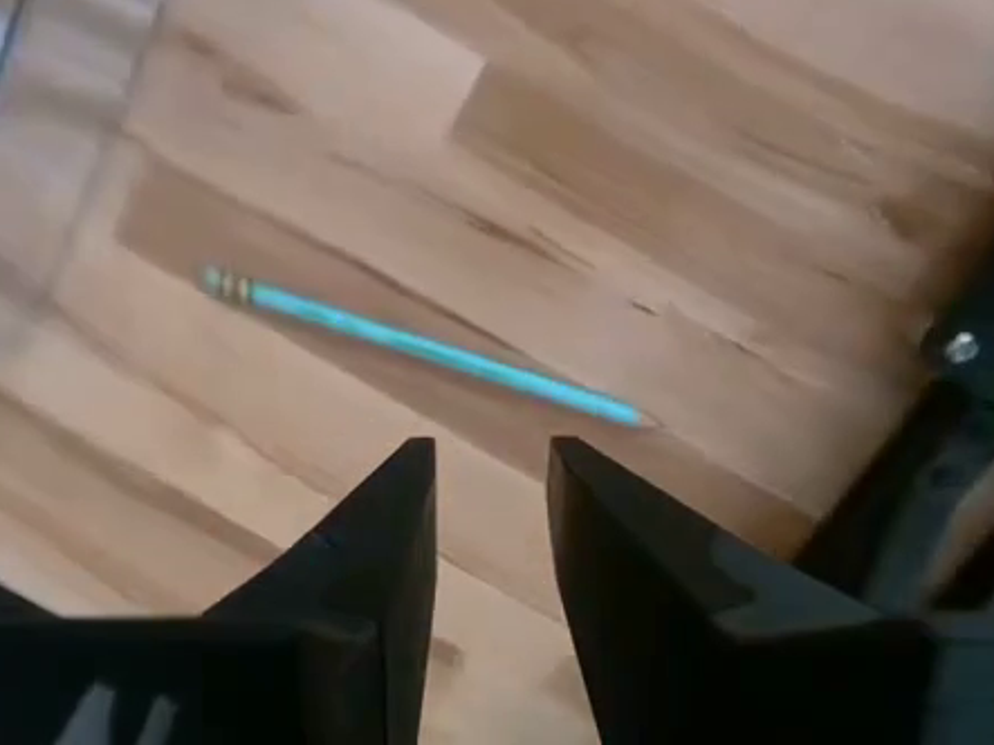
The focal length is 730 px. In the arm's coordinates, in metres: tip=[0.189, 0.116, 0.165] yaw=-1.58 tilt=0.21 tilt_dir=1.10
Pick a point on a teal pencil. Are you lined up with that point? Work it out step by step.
Teal pencil: pixel (418, 344)
Spot straight below the gripper: (546, 268)
Error right in the image ≈ -0.050 m
Error up in the image ≈ -0.031 m
Image right, in the arm's axes = (cos(yaw), sin(yaw)) = (cos(-1.58), sin(-1.58)) = (-0.009, -1.000)
Image up, in the arm's axes = (-sin(yaw), cos(yaw)) = (1.000, -0.009)
Move = error right × image right + error up × image up = -0.050 × (-0.009, -1.000) + (-0.031) × (1.000, -0.009) = (-0.031, 0.050) m
Target = tip + move = (0.189, 0.116) + (-0.031, 0.050) = (0.158, 0.166) m
Distance to move = √((-0.031)² + 0.050²) = 0.059 m
Lined up (within 0.02 m)? 0.059 ≥ 0.02, so no
